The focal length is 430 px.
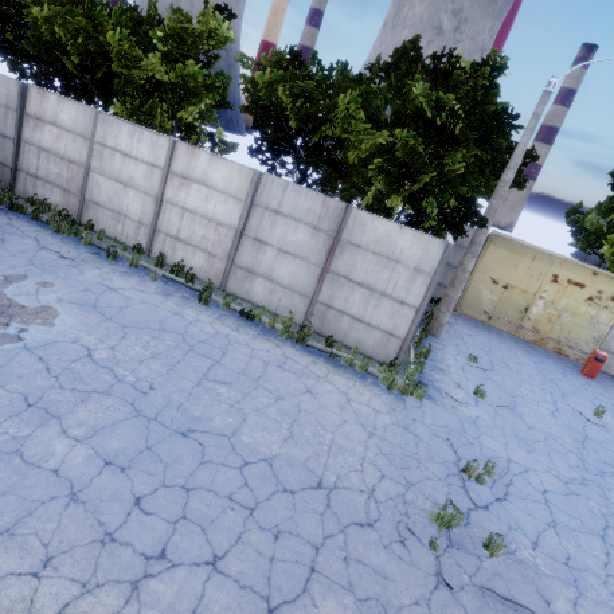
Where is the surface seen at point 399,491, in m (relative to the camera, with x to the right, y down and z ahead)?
(1.59, 3.14, 7.80)

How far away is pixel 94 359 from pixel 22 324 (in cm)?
167

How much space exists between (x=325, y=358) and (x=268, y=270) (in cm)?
308

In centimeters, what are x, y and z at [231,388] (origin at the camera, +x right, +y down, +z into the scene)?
(-151, 160, 874)

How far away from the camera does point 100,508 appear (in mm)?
5580

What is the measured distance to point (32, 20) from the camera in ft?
49.0

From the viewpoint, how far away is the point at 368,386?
35.3 ft

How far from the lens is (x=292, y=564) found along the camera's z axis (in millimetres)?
5842

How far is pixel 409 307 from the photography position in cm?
1148

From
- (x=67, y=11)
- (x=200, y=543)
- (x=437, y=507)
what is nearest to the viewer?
(x=200, y=543)

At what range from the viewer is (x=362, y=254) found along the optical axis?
1144 centimetres

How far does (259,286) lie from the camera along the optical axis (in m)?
12.6

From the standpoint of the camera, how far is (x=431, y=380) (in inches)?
482

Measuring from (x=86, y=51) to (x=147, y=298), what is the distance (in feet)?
34.3

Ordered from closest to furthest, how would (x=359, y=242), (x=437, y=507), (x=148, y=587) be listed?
(x=148, y=587) → (x=437, y=507) → (x=359, y=242)

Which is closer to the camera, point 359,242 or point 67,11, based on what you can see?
point 359,242

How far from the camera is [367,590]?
5.91m

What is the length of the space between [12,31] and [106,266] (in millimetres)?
14638

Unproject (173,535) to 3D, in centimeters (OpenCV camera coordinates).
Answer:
(-167, 283, 562)

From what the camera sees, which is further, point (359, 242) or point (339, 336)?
point (339, 336)

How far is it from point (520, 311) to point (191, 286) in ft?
46.5

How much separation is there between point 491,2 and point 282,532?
304 feet

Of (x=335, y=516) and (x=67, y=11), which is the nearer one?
(x=335, y=516)
